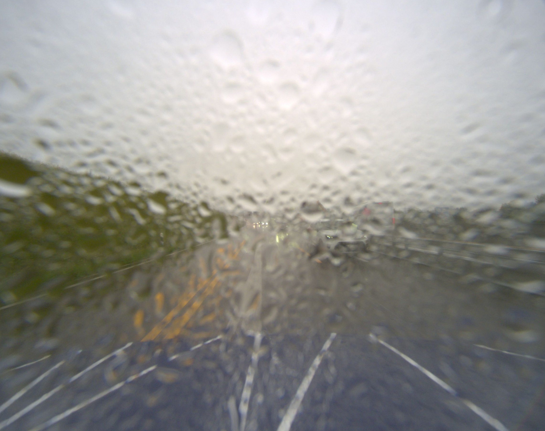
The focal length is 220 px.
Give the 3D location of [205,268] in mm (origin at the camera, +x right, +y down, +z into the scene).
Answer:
(-2492, 1975, 7784)

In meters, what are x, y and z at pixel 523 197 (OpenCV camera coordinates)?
(65.21, -4.43, 60.64)

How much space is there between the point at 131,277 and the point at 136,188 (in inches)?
1103

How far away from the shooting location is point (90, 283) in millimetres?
6039

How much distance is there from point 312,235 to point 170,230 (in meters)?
16.6

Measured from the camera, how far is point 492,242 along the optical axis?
1276 centimetres

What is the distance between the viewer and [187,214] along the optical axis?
3487 centimetres

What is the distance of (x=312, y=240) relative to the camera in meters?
10.8

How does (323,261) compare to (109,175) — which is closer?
(323,261)

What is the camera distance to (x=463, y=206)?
70.2m

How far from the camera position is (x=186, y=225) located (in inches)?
1061

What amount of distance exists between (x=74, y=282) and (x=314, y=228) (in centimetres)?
913

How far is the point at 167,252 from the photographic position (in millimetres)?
11723

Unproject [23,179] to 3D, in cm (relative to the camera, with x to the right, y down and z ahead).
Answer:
(-1501, -217, 1234)

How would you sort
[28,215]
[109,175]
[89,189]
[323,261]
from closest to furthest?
[323,261] < [28,215] < [89,189] < [109,175]

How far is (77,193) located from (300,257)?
17.8 meters

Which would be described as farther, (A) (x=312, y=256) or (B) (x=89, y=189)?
(B) (x=89, y=189)

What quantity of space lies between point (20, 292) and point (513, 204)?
8876cm

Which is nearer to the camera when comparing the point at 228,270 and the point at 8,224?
the point at 228,270

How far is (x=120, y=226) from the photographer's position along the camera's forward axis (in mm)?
14918

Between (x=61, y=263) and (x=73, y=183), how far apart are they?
13.1 m

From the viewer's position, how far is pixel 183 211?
3638 centimetres

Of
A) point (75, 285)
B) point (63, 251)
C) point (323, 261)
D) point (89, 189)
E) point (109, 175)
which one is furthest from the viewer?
point (109, 175)
